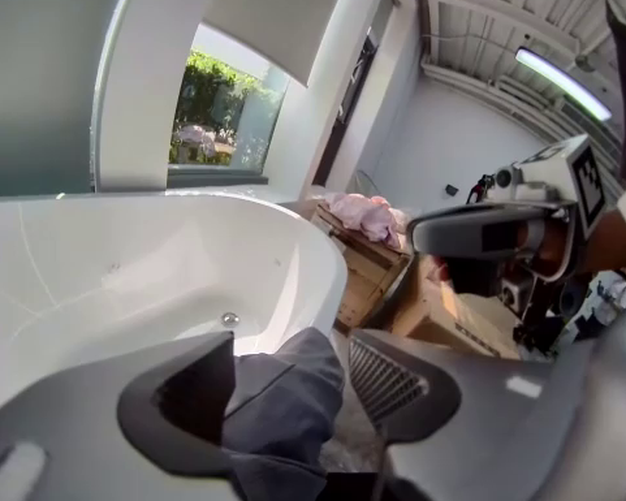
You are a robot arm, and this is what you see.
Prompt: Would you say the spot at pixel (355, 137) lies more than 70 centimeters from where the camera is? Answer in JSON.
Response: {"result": true}

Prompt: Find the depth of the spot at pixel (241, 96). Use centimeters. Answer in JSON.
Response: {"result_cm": 82}

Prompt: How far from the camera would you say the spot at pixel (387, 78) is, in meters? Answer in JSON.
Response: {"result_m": 1.35}

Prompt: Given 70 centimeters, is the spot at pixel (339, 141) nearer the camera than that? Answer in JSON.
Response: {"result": false}

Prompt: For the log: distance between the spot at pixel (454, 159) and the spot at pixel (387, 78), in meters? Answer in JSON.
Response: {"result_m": 1.70}

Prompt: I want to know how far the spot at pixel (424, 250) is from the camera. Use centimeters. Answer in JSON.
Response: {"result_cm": 14}

